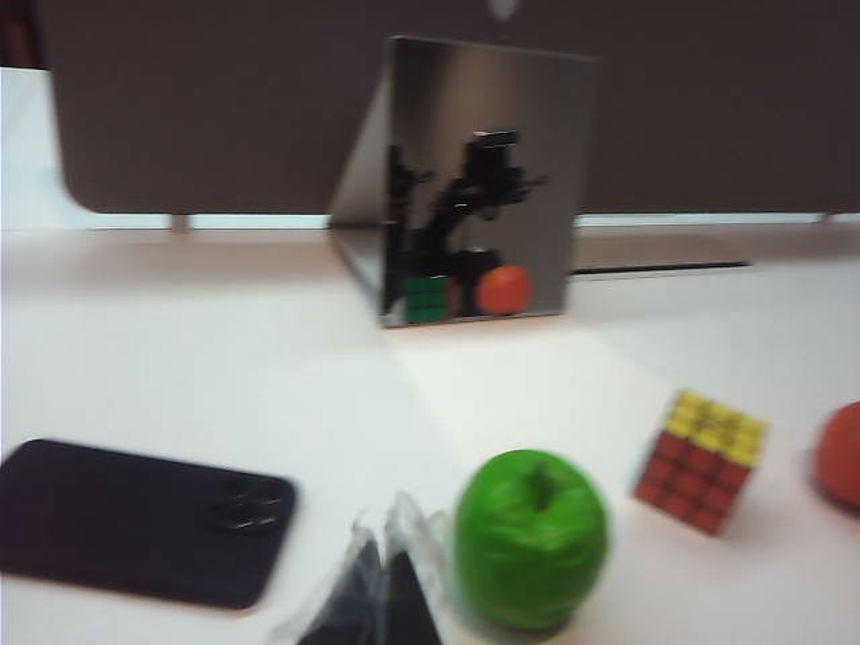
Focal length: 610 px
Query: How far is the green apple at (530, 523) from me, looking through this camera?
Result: 11.0 inches
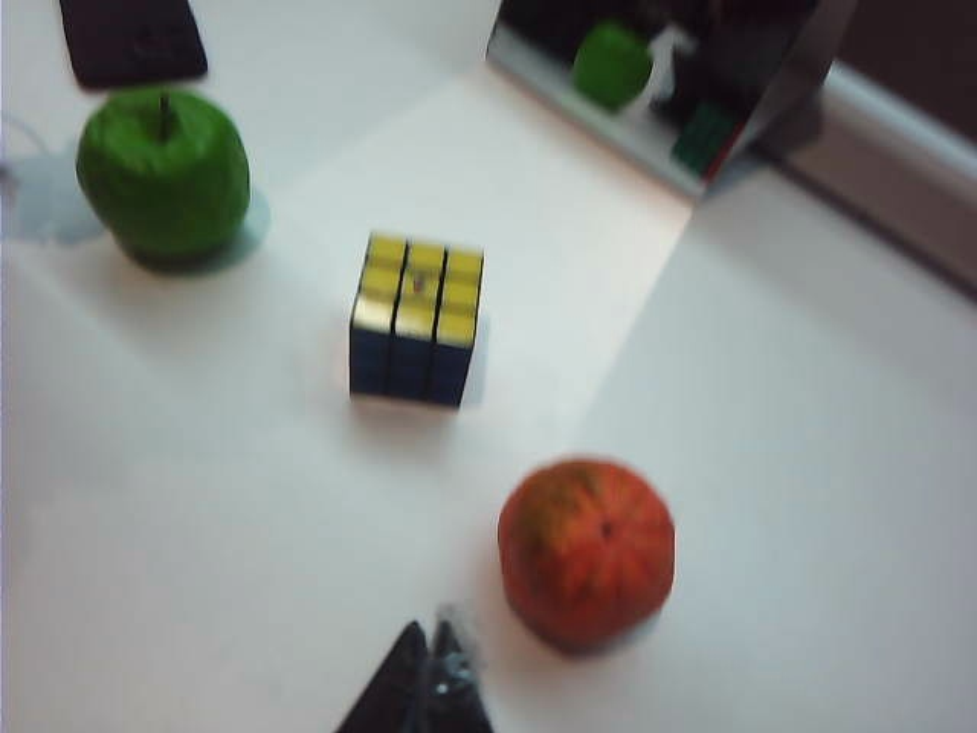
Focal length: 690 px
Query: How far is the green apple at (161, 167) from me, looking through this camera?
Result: 12.8 inches
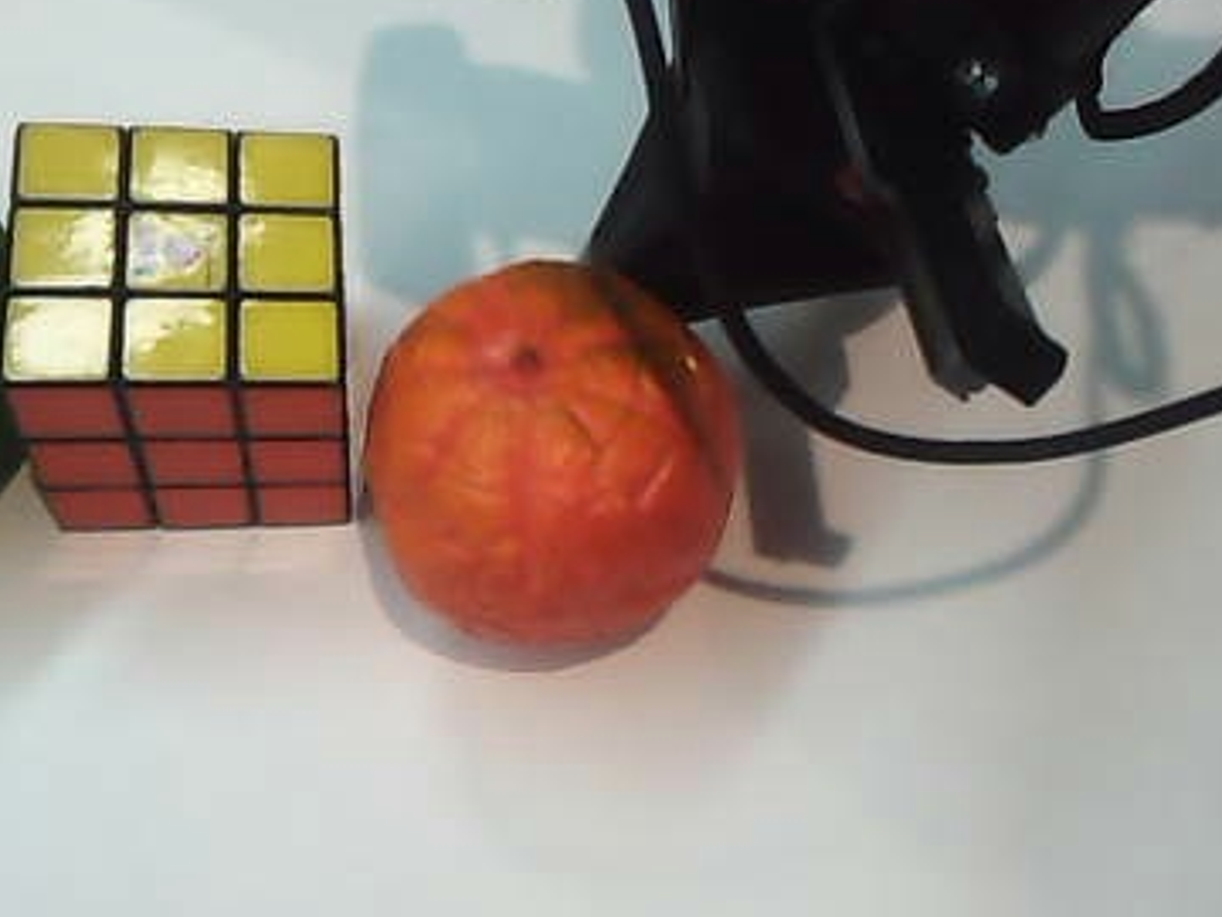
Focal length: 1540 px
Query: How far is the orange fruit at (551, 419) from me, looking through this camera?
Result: 10.4 inches
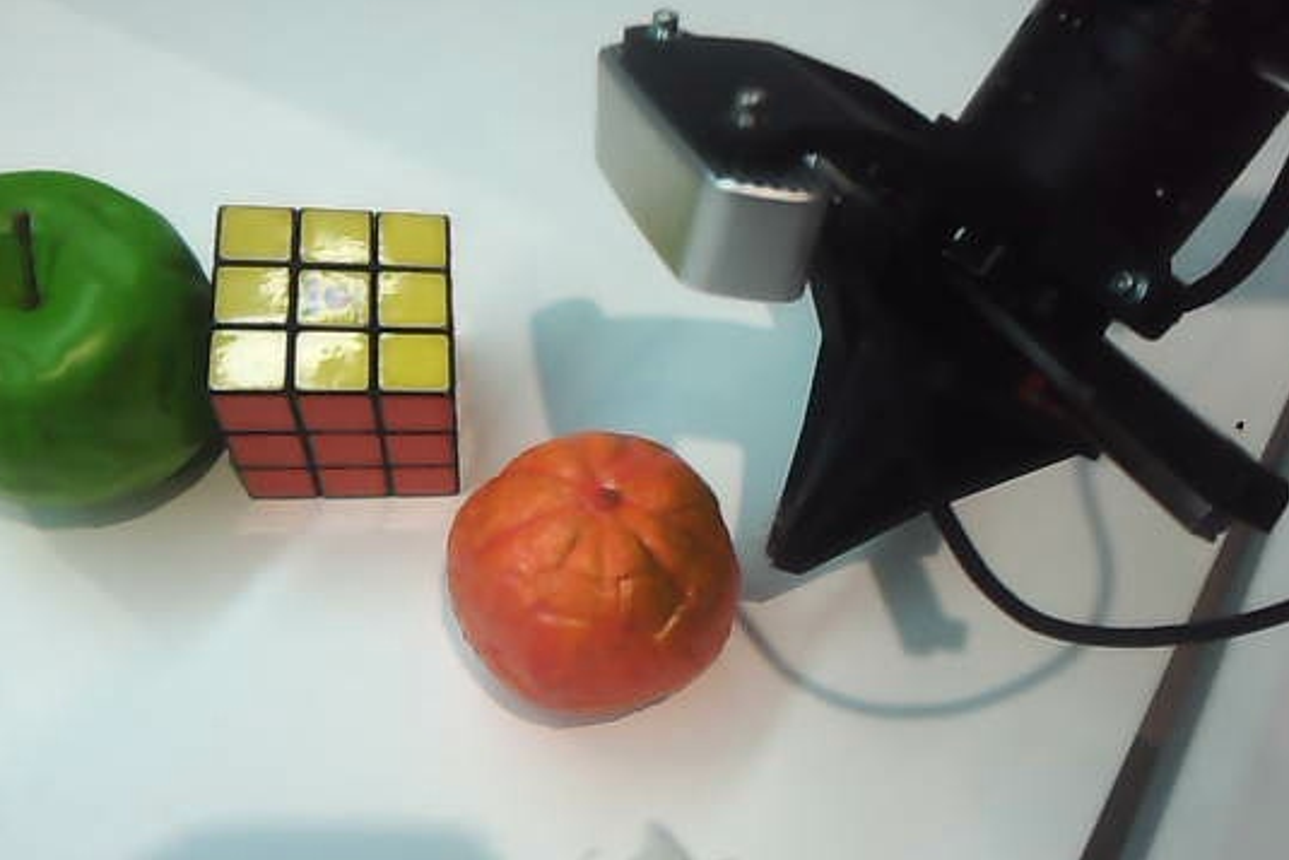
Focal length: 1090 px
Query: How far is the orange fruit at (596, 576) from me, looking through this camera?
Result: 9.9 inches
